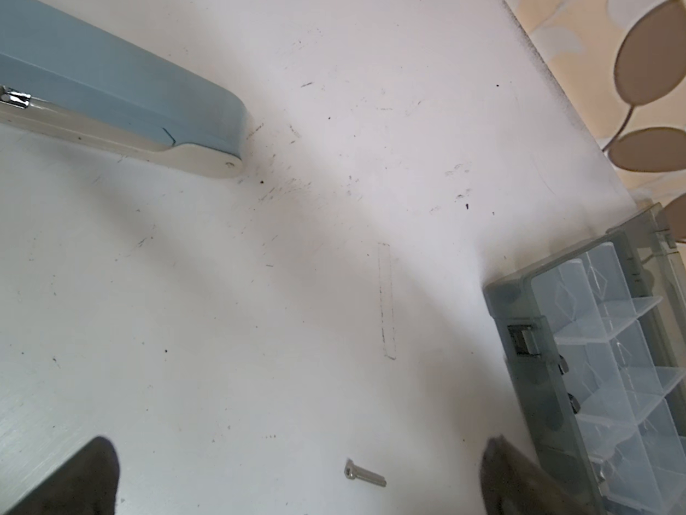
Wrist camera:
Question: If the camera image were accidentally flipped horizontally once, which side of the gripper would the screw at pixel (358,474) be on, left or right?
[A] right
[B] left
Answer: B

Question: Imagine a barrier running down the right edge of the frame. Which would be nearer to it sideways, the screw at pixel (358,474) or the grey-blue stapler at pixel (63,80)?
[A] the grey-blue stapler
[B] the screw
Answer: B

Question: Suppose the image is cut in two down the middle and only the right piece is saved. Is the grey-blue stapler at pixel (63,80) in the saved piece?
[A] no
[B] yes
Answer: A

Question: If detections are sorted by top-left-origin y in ascending order, which comes first, the screw at pixel (358,474) or the grey-blue stapler at pixel (63,80)?
[A] the screw
[B] the grey-blue stapler
Answer: B

